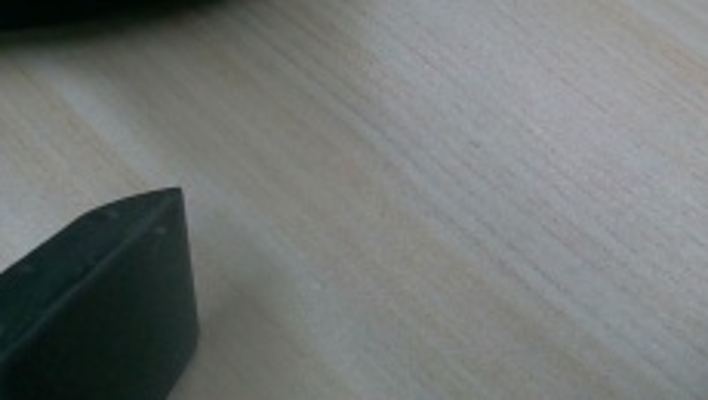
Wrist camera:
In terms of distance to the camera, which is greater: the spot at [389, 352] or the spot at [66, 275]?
the spot at [389, 352]

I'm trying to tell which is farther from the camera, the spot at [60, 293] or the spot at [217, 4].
the spot at [217, 4]

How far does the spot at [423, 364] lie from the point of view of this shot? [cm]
~9.7 cm

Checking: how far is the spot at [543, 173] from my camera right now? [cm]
~10.7 cm

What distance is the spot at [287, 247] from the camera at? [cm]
~10.7 cm

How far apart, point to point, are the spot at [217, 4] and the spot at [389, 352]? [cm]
~7.4 cm

